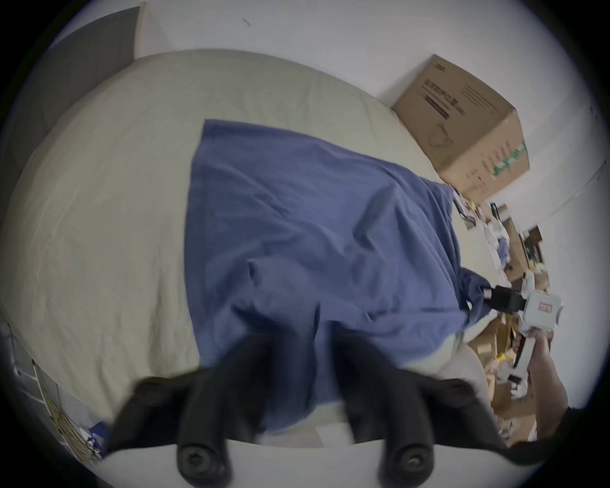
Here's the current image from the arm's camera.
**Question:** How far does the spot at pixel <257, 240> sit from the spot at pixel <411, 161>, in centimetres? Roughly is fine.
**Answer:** Roughly 55 cm.

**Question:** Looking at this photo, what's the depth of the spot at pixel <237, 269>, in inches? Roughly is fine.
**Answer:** Estimated at 6 in.

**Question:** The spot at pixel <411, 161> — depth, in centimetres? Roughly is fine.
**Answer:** It's roughly 47 cm from the lens.

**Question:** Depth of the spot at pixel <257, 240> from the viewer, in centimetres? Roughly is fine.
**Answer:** 17 cm from the camera.

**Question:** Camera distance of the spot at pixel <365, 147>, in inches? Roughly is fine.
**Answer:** The spot at pixel <365, 147> sits about 14 in away.

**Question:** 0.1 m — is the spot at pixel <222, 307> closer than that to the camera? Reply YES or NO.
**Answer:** NO

